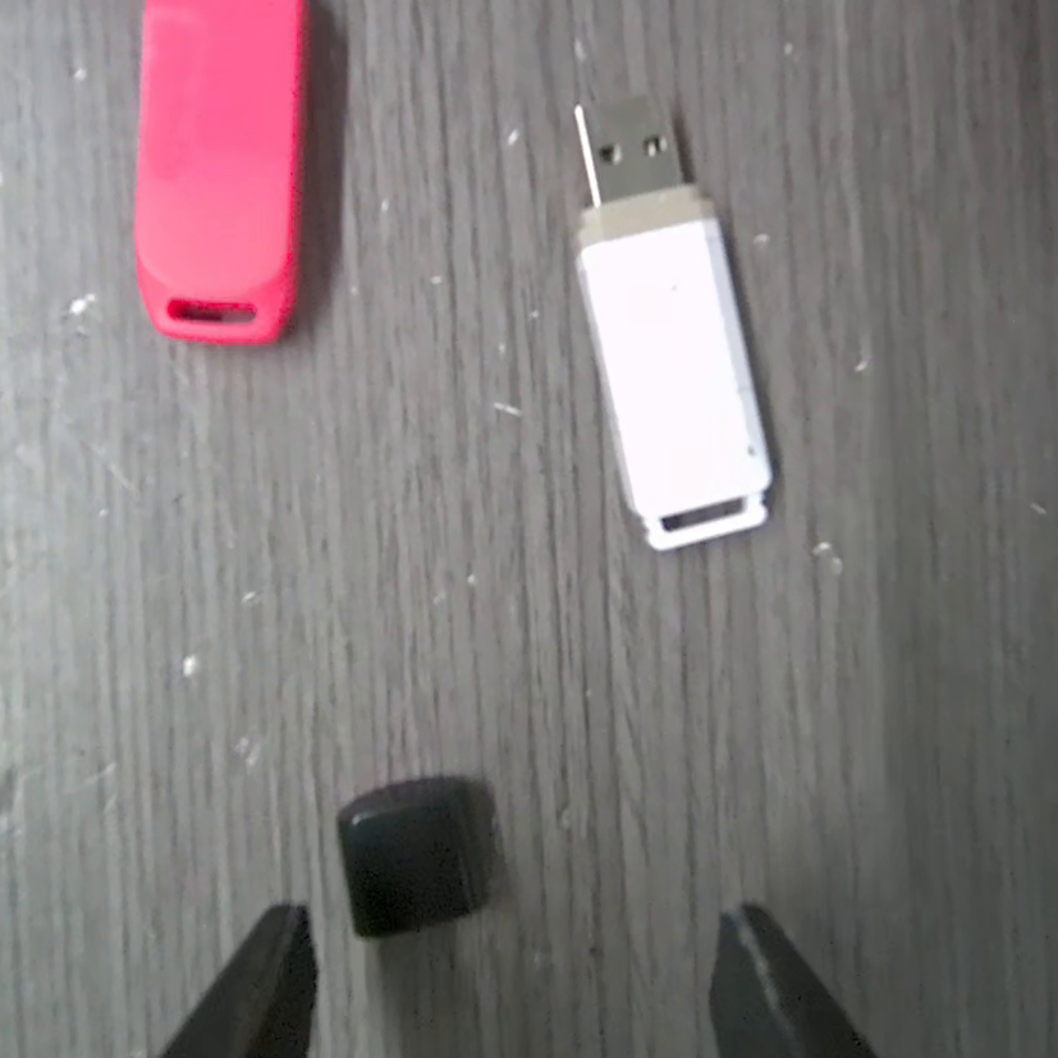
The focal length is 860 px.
**Moving the pink USB drive near (218, 146) toward the white USB drive near (672, 346): is that a move to the left or to the right in this view?**
right

**To get the pink USB drive near (218, 146) to the black cap near (416, 857), which way does it have to go in the frame: down or up?**
down

**Answer down or up: on screen, which way is the black cap near (416, 857) from the white USB drive near (672, 346)?**
down

**Taking the black cap near (416, 857) as the fixed target, in which direction, right or left, must the white USB drive near (672, 346) travel within the frame?**
left

**With fingers that open to 0.77cm, is the white USB drive near (672, 346) too wide for the gripper to close around it?**
yes

**Is the gripper opening of 0.9cm wide enough to fit around the black cap near (416, 857)?**
no

